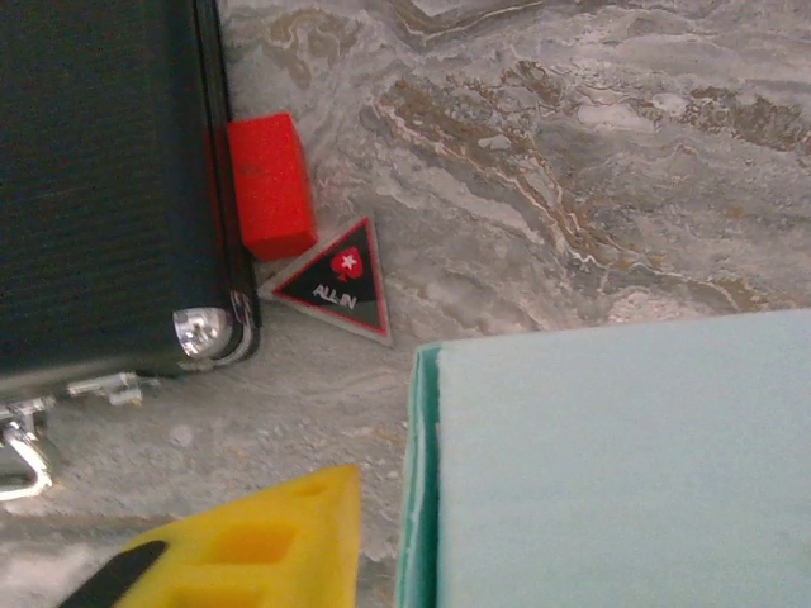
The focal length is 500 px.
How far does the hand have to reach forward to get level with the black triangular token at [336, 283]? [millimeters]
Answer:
Approx. 147 mm.
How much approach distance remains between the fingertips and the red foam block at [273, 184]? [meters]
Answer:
Approx. 0.15 m.
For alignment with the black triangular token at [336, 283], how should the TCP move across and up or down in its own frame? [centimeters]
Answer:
Left by 4 cm, down by 2 cm.
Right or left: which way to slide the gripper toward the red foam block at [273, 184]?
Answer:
Left.
